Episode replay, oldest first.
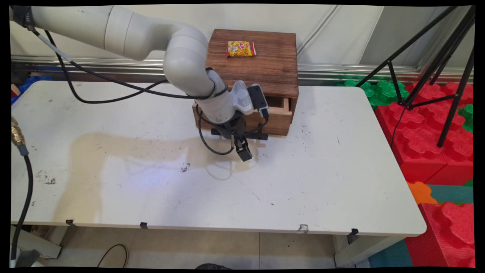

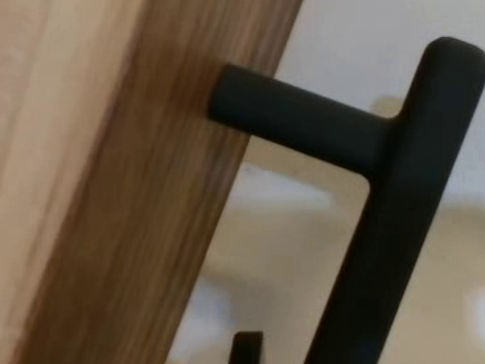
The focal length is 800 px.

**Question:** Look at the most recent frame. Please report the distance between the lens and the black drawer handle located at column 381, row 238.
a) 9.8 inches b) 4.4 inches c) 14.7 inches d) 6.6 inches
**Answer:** d)

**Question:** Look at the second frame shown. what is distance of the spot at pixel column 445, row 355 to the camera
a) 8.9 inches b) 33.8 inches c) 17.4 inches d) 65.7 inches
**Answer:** a)

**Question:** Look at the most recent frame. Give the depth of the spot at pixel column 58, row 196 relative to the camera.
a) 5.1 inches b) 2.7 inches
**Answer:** a)

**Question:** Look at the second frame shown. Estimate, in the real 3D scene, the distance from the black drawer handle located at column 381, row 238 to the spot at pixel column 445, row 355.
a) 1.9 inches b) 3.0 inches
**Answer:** b)

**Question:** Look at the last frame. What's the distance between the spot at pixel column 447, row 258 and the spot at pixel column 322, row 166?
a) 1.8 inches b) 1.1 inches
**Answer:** a)

